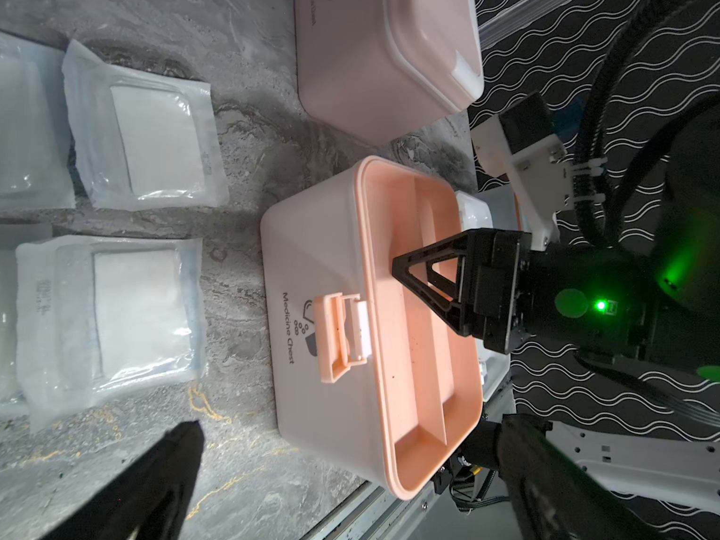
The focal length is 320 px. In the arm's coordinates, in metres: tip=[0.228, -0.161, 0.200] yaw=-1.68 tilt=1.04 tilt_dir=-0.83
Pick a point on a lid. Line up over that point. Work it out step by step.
Lid: pixel (429, 23)
Spot straight below the gripper: (151, 388)
Gap right in the picture ≈ 0.122 m
Gap up in the picture ≈ 0.273 m
Picture right, in the arm's axes = (cos(yaw), sin(yaw)) = (cos(-1.68), sin(-1.68)) = (-0.109, -0.994)
Picture up, in the arm's axes = (-sin(yaw), cos(yaw)) = (0.994, -0.109)
Move = gap right × picture right + gap up × picture up = 0.122 × (-0.109, -0.994) + 0.273 × (0.994, -0.109) = (0.258, -0.151) m
New position = tip + move = (0.228, -0.161) + (0.258, -0.151) = (0.486, -0.312) m
Distance to move = √(0.258² + (-0.151)²) = 0.299 m
Already lined up (within 0.02 m)? 0.299 ≥ 0.02, so no
